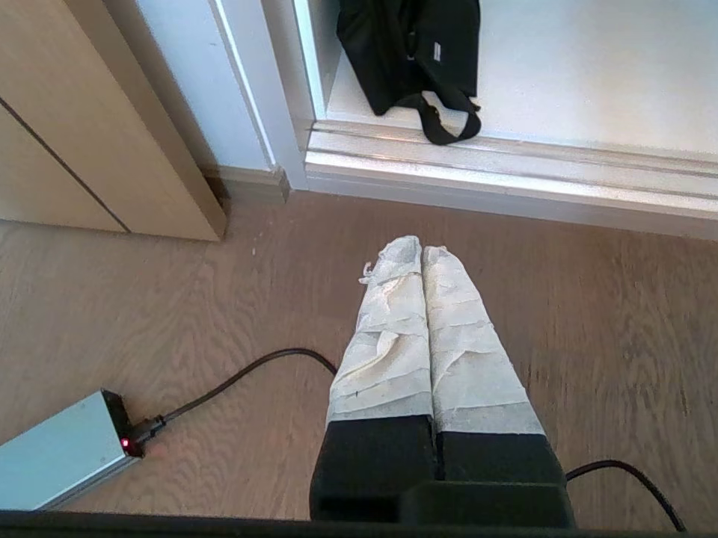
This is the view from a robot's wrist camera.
Give an estimate of the distance between the spot at (x=597, y=346) and the spot at (x=111, y=498).
A) 45.6 cm
B) 73.9 cm
C) 119.7 cm
B) 73.9 cm
What's the depth to the grey box near (x=37, y=462)?
A) 24.9 cm
B) 64.4 cm
C) 103.6 cm
D) 40.1 cm
B) 64.4 cm
Give me the range from the camera to the spot at (x=89, y=370).
A) 33.7 cm
B) 50.2 cm
C) 74.8 cm
C) 74.8 cm
